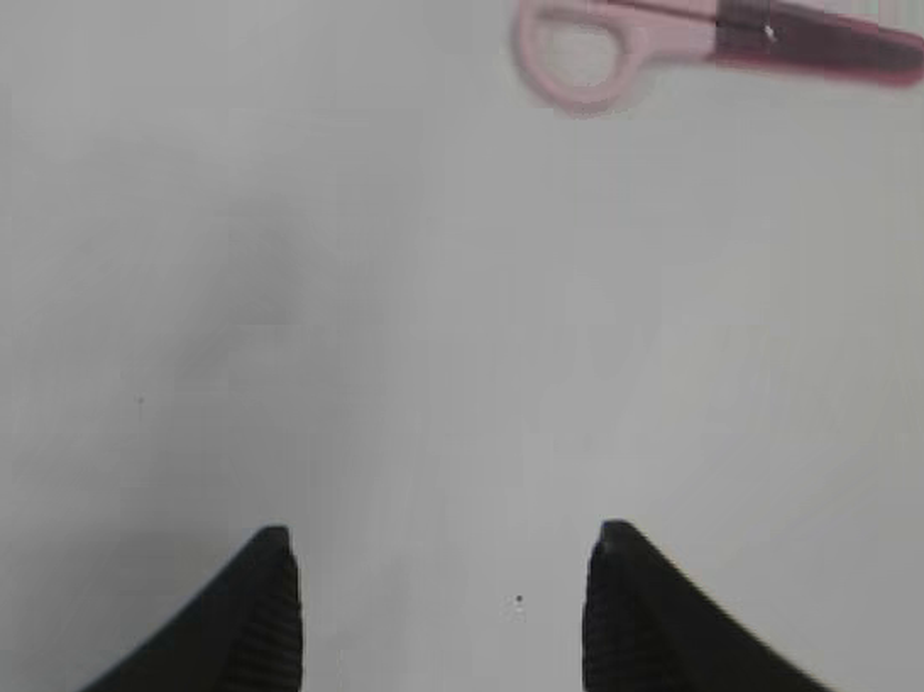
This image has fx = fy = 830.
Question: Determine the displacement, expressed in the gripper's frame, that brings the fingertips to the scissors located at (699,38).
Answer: right 7.2 cm, up 6.2 cm and forward 13.8 cm

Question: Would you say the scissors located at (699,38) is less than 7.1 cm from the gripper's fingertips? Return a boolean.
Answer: false

